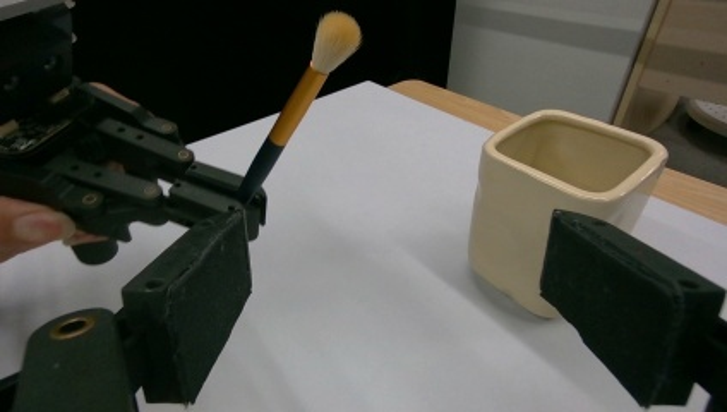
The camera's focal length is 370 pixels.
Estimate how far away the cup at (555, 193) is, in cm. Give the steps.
Actual size ≈ 12.5 cm
Endpoints: (507, 294), (591, 119)
Apparent size = √((591 − 507)² + (294 − 119)²) = 194 px
Distance = focal length × actual size / apparent size = 370 × 12.5 / 194 = 23.8 cm
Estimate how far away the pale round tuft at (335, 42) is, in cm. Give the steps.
Actual size ≈ 1.2 cm
Endpoints: (316, 39), (357, 47)
Apparent size = √((357 − 316)² + (47 − 39)²) = 42 px
Distance = focal length × actual size / apparent size = 370 × 1.2 / 42 = 10.6 cm
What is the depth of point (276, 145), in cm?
13.9
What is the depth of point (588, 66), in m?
1.279
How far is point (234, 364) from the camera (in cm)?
24.0
